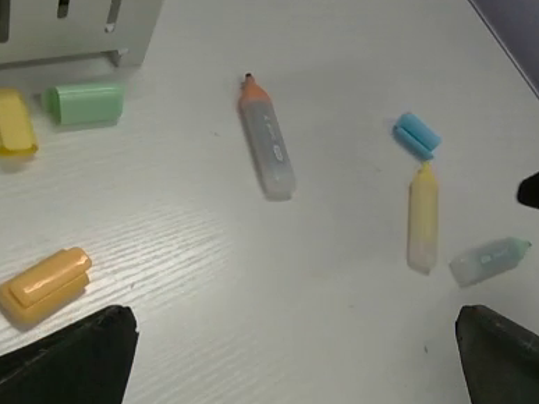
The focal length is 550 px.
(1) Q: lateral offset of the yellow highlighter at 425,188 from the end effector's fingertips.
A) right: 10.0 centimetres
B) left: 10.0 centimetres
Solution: A) right: 10.0 centimetres
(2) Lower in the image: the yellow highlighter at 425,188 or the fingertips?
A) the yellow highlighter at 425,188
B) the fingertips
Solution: B) the fingertips
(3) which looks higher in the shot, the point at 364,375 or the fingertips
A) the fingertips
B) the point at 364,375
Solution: A) the fingertips
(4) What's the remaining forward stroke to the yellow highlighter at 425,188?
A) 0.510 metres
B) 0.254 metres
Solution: B) 0.254 metres
